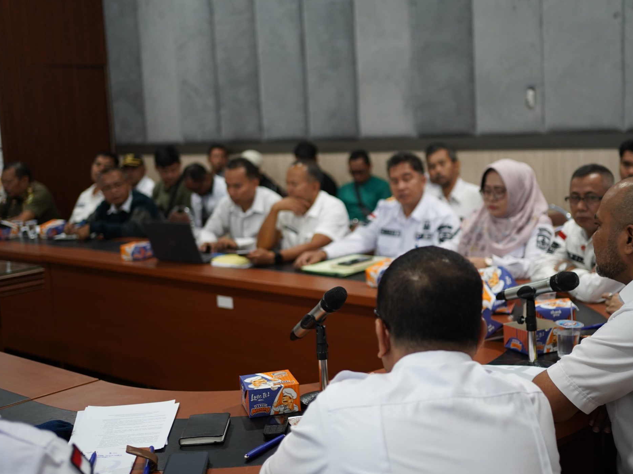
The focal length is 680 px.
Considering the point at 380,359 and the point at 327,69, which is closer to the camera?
the point at 380,359

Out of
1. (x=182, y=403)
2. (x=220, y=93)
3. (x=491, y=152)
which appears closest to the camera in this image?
(x=182, y=403)

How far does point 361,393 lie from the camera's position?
3.68 feet

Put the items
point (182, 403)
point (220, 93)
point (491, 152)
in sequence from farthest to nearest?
point (220, 93)
point (491, 152)
point (182, 403)

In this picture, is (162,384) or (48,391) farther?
(162,384)

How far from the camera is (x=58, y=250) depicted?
14.6ft

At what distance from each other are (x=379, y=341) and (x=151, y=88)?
7.60 metres

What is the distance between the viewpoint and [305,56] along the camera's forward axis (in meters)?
6.82

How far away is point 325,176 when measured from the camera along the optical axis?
6608mm

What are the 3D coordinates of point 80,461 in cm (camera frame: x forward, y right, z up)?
(106, -36, -34)

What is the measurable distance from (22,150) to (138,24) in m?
2.00

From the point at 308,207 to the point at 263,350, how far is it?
1.22 meters

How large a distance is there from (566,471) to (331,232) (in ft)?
7.47

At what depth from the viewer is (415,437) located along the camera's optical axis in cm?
108

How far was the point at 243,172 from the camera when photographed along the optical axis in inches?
175

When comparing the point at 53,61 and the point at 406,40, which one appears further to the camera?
the point at 53,61

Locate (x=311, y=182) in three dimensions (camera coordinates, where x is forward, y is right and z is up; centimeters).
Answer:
(425, -3, 34)

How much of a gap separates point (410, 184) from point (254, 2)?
4038mm

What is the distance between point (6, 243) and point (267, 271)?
235 cm

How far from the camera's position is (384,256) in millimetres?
4064

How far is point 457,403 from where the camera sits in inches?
42.9

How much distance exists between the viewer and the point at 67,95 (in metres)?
8.31

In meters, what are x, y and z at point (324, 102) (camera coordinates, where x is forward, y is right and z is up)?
(6.70, 0.08, 1.33)
